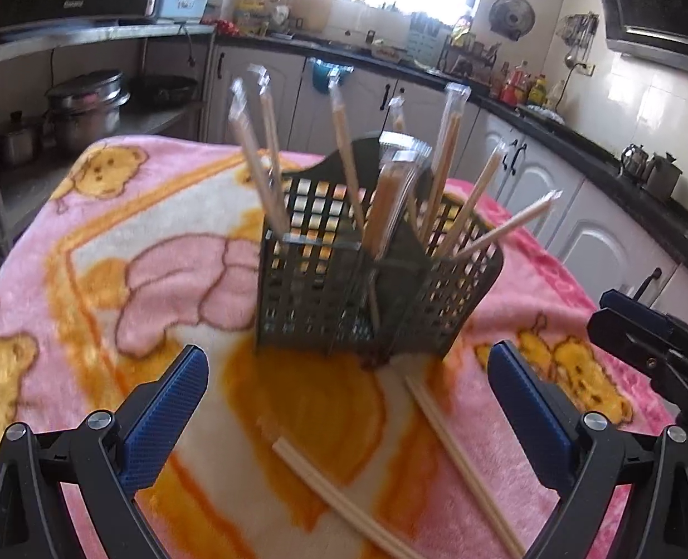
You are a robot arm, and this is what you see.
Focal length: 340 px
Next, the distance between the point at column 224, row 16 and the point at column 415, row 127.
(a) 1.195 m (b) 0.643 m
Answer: (a) 1.195 m
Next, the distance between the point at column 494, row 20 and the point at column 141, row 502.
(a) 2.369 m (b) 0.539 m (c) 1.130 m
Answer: (a) 2.369 m
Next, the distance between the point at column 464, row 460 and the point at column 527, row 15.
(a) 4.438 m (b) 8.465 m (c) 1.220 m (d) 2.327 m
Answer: (d) 2.327 m
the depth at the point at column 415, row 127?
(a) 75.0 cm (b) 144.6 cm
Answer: (b) 144.6 cm
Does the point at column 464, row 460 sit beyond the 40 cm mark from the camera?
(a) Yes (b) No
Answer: (b) No
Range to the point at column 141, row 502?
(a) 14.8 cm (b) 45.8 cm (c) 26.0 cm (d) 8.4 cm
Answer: (a) 14.8 cm
